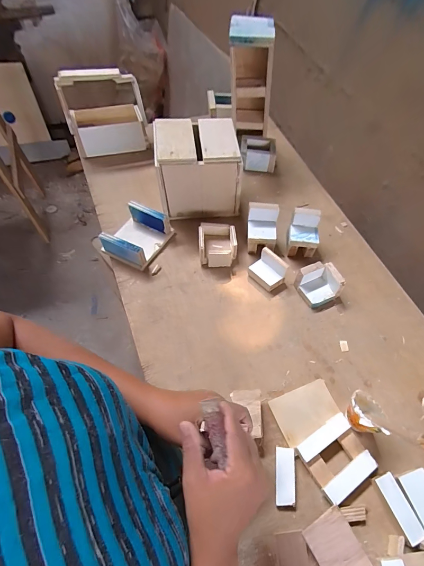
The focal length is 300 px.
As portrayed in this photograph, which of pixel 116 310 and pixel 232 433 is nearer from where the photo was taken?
pixel 232 433

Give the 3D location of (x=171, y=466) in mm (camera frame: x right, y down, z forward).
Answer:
(-45, 216, 321)

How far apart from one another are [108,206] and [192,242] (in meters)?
0.22

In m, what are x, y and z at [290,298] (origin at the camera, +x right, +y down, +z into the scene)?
(0.158, 0.038, 0.571)

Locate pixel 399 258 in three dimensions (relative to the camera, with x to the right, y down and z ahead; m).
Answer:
(0.519, -0.058, 0.792)

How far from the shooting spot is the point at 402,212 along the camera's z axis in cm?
77.4

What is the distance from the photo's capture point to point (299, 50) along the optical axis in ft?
3.46

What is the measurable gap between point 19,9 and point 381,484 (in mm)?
2414

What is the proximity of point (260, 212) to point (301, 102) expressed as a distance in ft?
2.08

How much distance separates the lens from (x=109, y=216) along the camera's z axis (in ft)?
2.34

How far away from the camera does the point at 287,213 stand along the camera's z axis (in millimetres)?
716

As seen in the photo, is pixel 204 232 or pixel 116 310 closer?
pixel 204 232

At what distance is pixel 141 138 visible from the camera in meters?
0.82

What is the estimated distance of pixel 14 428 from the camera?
199 millimetres

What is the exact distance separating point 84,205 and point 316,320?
1.65 m

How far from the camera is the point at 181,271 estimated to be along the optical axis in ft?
2.02

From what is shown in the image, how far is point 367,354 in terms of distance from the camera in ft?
1.62

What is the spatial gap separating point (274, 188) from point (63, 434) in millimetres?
685

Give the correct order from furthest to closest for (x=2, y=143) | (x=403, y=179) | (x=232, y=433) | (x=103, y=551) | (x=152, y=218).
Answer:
(x=2, y=143) → (x=403, y=179) → (x=152, y=218) → (x=232, y=433) → (x=103, y=551)

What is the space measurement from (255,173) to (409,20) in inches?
17.92

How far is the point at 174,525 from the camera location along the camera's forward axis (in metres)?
0.24

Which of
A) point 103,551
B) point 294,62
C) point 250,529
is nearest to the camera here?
point 103,551
